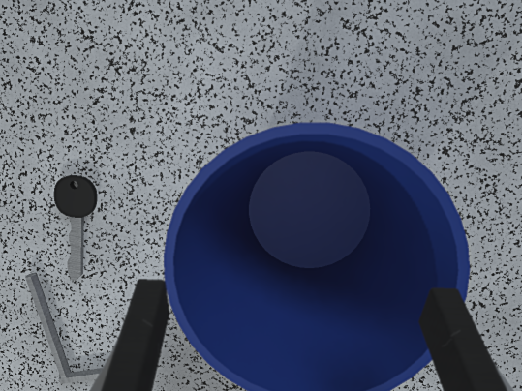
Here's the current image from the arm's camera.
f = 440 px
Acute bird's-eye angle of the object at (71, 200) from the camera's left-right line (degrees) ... 83°
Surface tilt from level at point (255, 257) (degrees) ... 80°
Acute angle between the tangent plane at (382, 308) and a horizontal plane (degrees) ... 80°
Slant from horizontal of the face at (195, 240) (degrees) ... 80°
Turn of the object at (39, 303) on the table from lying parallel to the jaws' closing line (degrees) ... 76°
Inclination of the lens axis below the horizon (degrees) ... 77°
